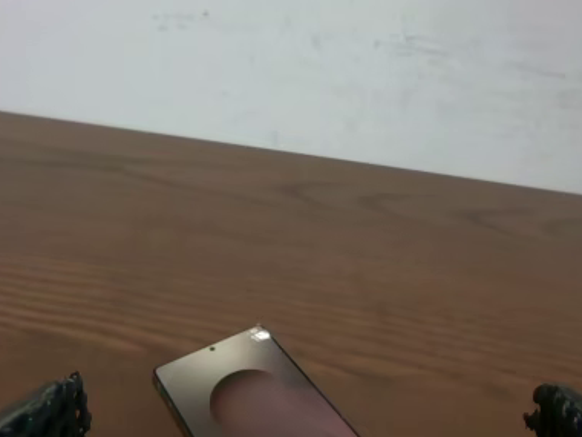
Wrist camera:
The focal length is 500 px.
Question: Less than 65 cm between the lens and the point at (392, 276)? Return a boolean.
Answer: True

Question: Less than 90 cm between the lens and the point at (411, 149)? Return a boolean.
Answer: True

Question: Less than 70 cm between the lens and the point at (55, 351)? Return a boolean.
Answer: True

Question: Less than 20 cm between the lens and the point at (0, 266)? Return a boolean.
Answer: False

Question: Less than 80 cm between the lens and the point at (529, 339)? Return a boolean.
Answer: True

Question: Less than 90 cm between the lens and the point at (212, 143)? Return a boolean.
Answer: True

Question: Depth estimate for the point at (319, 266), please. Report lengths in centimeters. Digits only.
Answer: 41.7

